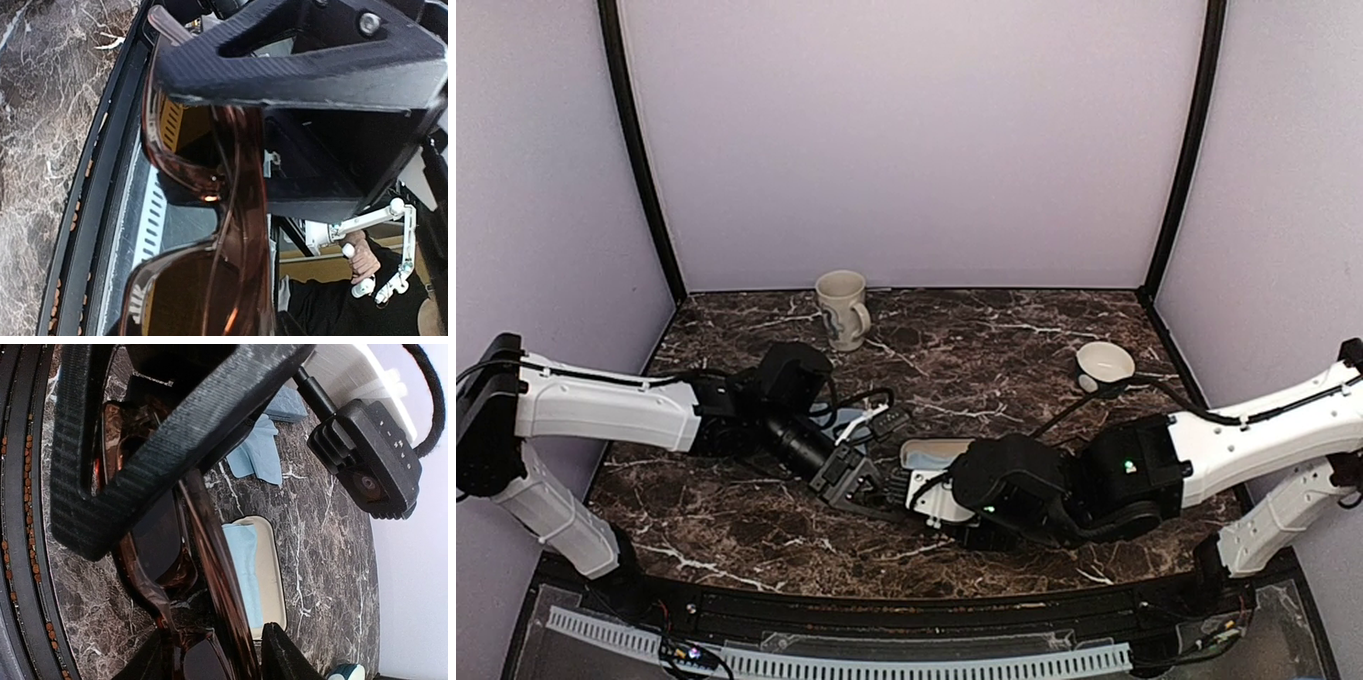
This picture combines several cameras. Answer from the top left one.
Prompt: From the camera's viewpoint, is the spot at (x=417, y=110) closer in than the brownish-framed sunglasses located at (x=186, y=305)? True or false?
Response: false

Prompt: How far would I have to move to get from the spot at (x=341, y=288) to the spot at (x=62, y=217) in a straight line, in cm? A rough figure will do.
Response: 92 centimetres

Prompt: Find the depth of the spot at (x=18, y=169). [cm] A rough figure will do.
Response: 19 centimetres

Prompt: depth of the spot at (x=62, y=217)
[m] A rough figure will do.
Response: 0.22 metres

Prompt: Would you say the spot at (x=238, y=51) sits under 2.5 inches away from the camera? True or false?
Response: false

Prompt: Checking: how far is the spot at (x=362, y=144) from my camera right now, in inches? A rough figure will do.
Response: 5 inches

